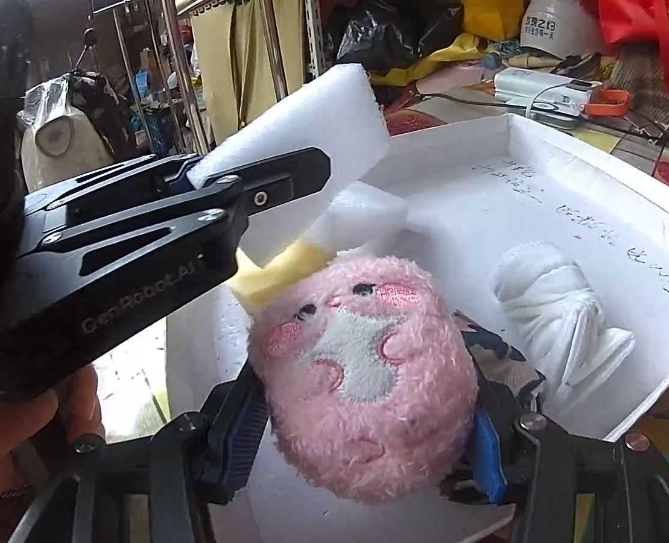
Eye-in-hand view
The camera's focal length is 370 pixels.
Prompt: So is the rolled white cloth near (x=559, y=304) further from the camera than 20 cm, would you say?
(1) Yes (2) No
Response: (2) No

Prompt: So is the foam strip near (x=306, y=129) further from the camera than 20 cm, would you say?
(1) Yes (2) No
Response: (2) No

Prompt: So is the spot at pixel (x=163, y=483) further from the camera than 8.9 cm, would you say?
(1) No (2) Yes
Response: (1) No

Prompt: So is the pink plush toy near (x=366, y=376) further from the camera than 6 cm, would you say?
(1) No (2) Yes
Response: (2) Yes

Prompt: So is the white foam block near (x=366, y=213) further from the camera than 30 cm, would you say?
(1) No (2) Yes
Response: (1) No

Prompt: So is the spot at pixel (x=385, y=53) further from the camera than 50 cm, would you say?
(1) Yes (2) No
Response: (1) Yes

